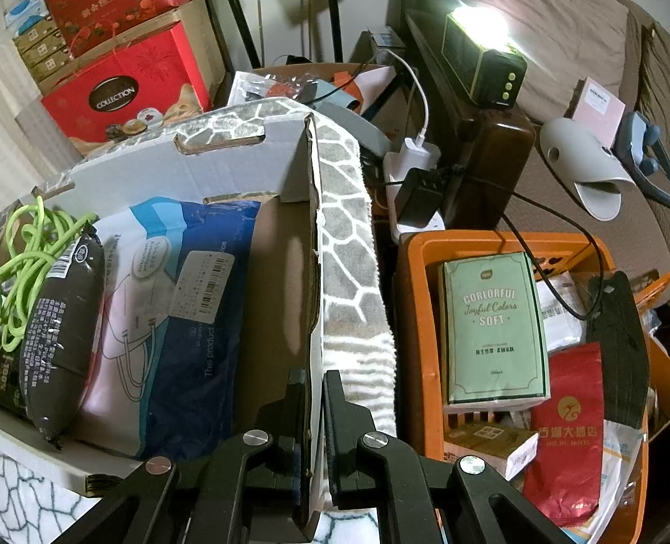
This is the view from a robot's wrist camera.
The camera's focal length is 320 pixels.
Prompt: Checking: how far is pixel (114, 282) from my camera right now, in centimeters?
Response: 15.5 cm

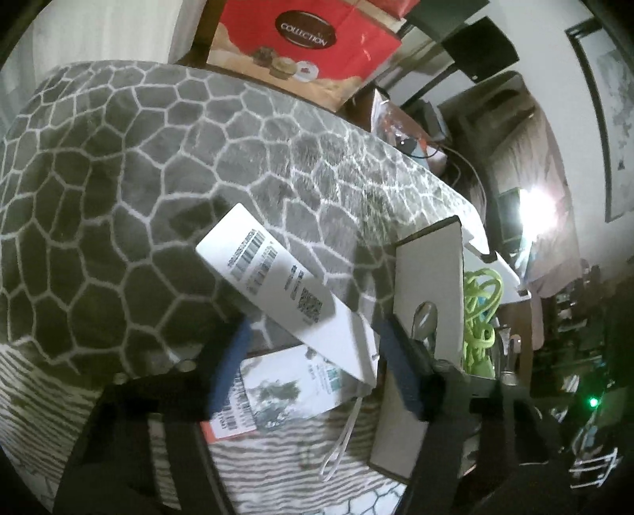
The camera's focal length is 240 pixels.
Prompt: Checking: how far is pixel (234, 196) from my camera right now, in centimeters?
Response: 13.6 cm

